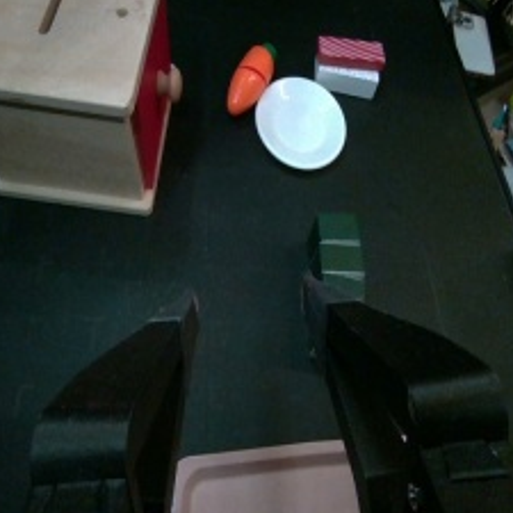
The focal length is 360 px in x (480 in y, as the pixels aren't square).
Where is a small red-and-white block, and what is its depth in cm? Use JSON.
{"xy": [352, 62], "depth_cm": 43.8}
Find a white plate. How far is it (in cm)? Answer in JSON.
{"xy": [302, 124], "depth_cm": 41.8}
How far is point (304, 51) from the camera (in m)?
0.47
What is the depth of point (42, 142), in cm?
29.8
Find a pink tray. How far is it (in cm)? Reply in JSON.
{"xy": [270, 493], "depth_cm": 26.3}
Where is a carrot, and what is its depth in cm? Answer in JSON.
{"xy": [251, 78], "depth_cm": 41.4}
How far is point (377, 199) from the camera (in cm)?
38.5
